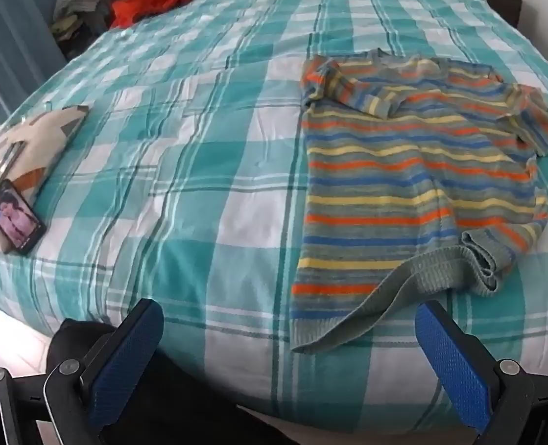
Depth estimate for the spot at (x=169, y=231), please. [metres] I'd say 0.356 metres.
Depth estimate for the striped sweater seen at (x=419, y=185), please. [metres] I'd say 0.315 metres.
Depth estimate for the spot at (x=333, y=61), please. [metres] I'd say 0.465 metres.
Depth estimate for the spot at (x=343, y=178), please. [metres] I'd say 0.347 metres.
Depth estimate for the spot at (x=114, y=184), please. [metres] I'd say 0.423 metres.
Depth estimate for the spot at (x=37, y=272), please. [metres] I'd say 0.374 metres.
